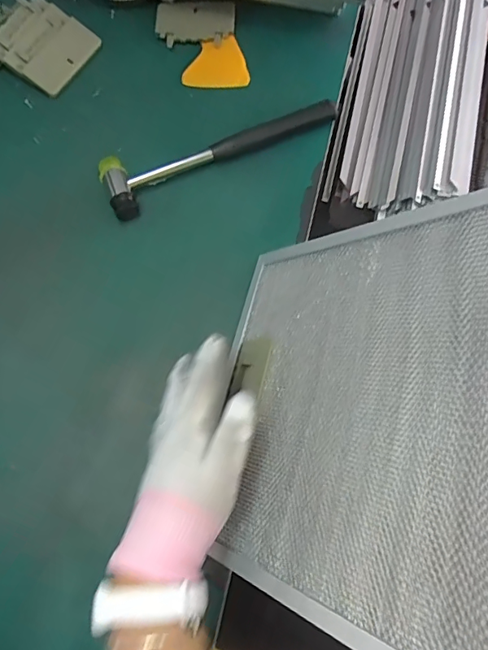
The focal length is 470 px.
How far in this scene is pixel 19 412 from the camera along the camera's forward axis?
434mm

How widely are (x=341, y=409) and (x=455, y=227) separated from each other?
13.3 cm

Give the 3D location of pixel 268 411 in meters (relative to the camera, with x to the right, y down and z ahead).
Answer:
(0.019, 0.067, 0.365)

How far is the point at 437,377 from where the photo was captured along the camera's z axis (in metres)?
0.269

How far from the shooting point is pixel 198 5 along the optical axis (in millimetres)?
517

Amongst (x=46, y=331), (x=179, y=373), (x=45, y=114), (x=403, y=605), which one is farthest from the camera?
(x=45, y=114)

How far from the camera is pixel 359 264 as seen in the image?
334mm

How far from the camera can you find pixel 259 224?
0.473 m

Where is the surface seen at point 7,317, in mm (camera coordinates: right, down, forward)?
(-226, -7, 453)

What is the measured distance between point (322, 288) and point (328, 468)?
13.2 centimetres

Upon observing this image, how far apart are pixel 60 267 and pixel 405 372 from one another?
34.2 cm

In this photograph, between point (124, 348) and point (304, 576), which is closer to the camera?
point (304, 576)

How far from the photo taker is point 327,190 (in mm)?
677

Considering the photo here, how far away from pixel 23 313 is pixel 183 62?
31.4 centimetres

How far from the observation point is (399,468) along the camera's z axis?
272 millimetres

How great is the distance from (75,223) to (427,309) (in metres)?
0.348

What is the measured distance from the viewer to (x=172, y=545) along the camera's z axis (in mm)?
288

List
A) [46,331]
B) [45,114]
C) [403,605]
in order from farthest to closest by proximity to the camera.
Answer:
1. [45,114]
2. [46,331]
3. [403,605]

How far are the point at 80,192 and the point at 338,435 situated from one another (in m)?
0.354

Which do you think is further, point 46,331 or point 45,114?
point 45,114

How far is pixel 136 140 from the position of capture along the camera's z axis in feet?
1.638

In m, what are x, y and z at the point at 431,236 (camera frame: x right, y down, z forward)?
(0.115, -0.054, 0.290)

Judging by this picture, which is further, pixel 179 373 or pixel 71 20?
pixel 71 20
